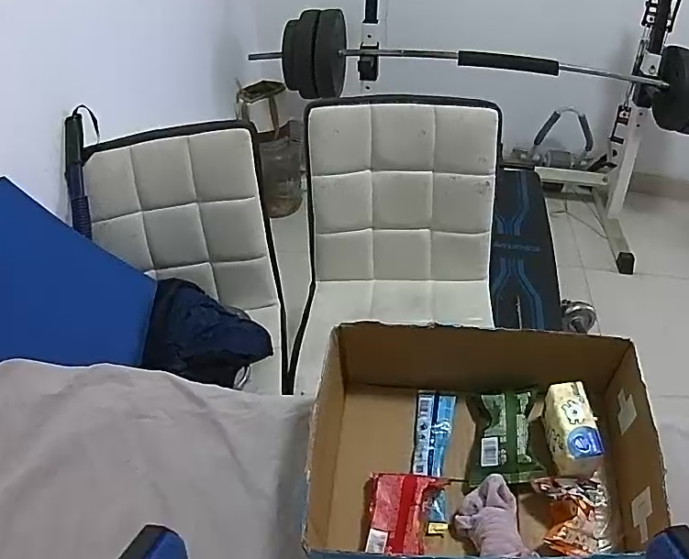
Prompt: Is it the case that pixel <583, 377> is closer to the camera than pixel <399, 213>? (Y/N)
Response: Y

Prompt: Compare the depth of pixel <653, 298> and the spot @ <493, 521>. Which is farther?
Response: pixel <653, 298>

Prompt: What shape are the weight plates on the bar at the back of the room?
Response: Round, like discs

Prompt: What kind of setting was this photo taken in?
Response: It is an indoor room with white walls, a pale tiled floor, chairs and some gym equipment.

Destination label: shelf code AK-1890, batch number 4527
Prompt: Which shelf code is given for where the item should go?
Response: AK-1890

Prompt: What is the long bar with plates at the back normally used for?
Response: It is used for lifting weights as exercise.

